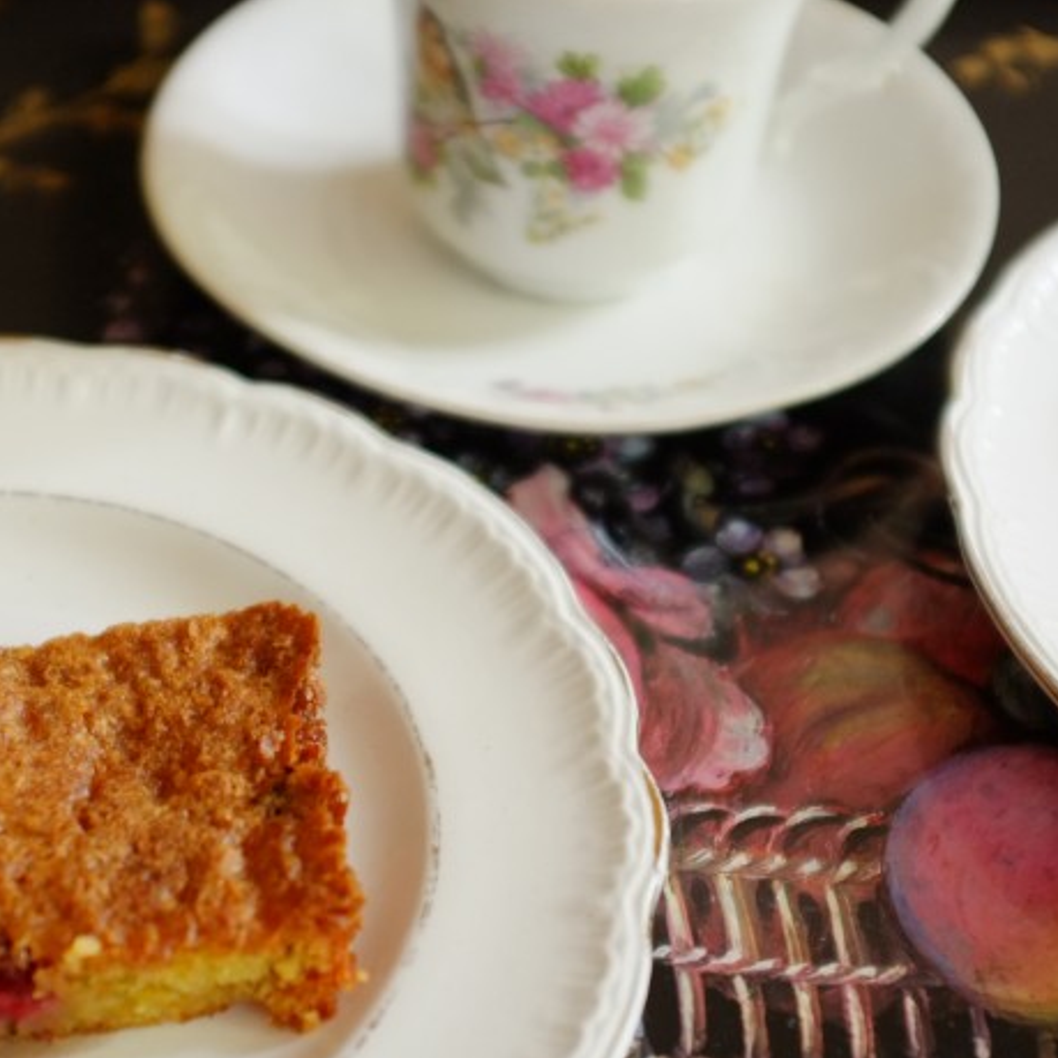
Input: depth of the saucer @ (512, 356)
Output: roughly 38.5 cm
